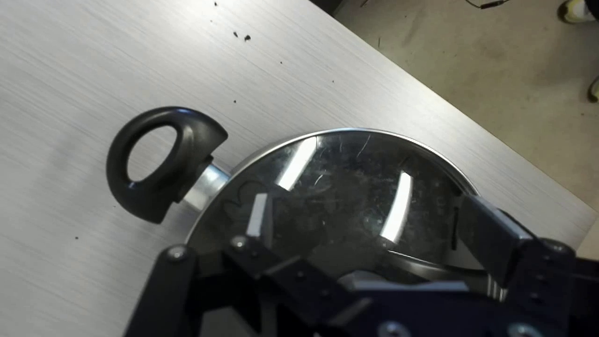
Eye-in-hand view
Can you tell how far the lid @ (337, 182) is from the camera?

About 261 mm.

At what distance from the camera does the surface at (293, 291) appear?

About 86 mm.

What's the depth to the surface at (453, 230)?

About 279 mm.

